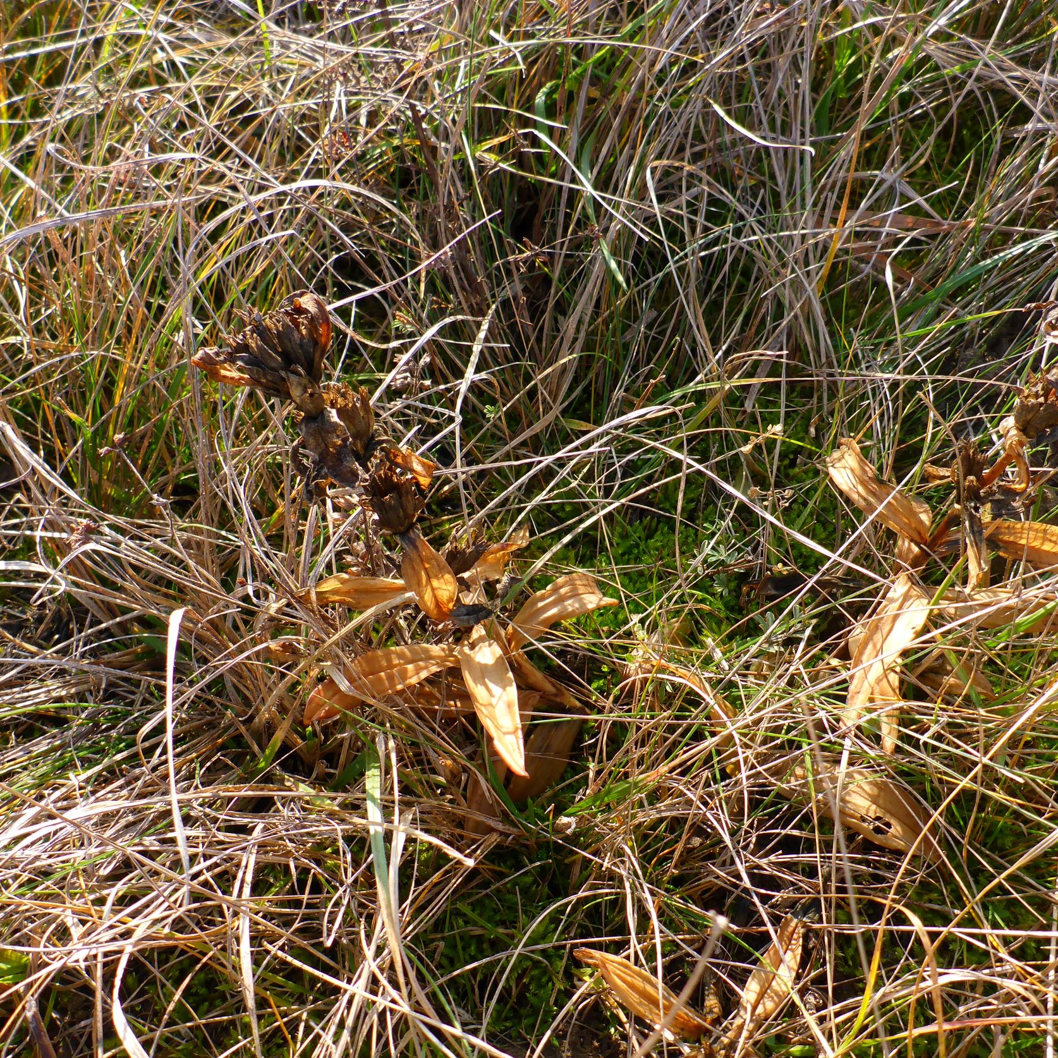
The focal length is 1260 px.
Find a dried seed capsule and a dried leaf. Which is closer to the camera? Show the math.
Dried seed capsule: at (273, 347), depth ≈ 41.3 cm
Dried leaf: at (885, 657), depth ≈ 49.8 cm
Depths: 41.3 < 49.8
Answer: dried seed capsule
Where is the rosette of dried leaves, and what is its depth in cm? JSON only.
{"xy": [473, 670], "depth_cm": 47.8}
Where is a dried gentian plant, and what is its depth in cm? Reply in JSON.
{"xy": [424, 568], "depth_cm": 47.0}
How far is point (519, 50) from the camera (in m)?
0.63
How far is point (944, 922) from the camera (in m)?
0.49
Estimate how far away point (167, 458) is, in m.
0.61
